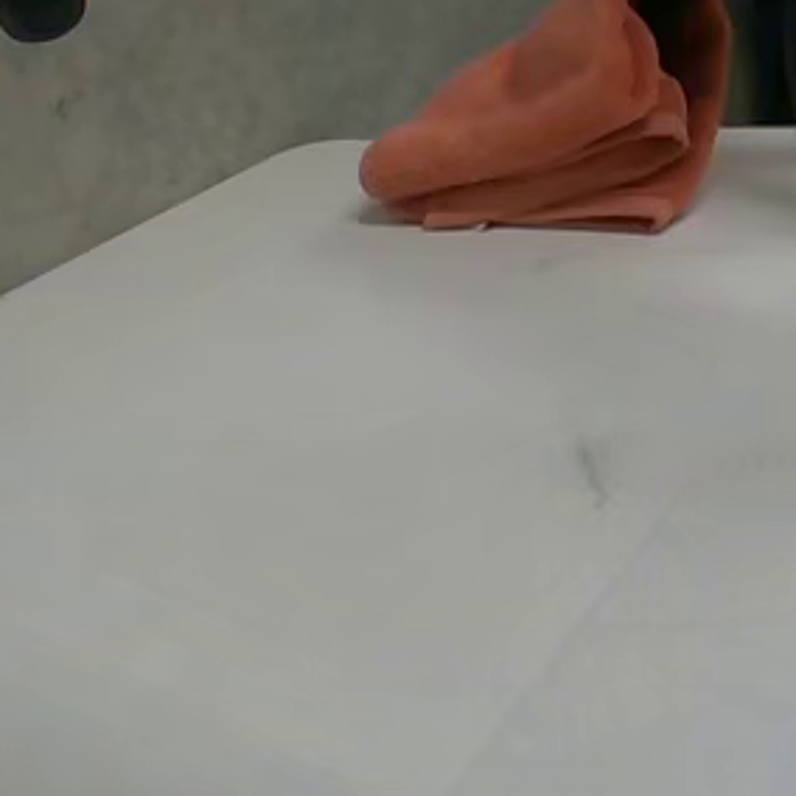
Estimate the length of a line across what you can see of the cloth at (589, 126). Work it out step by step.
Actual span ≈ 19.0 cm
Endpoints: (467, 229), (725, 13)
Span in pixels = √((725 - 467)² + (229 - 13)²) = 336 px
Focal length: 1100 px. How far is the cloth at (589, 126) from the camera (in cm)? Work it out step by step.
Depth = focal length · actual span / span in pixels = 1100 · 19.0 / 336 = 62.2 cm
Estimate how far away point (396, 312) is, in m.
0.590
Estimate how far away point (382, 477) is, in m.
0.444
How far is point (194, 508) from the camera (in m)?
0.451
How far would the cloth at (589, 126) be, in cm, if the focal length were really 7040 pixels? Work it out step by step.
Depth = focal length · actual span / span in pixels = 7040 · 19.0 / 336 = 398.1 cm
